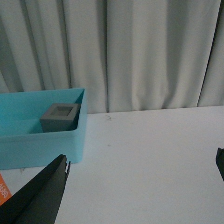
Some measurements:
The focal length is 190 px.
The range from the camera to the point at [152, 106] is 26.0 inches.
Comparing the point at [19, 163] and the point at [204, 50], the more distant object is the point at [204, 50].
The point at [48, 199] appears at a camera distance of 3.1 inches.
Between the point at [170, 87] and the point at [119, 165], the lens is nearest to the point at [119, 165].
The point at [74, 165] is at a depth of 17.9 inches.
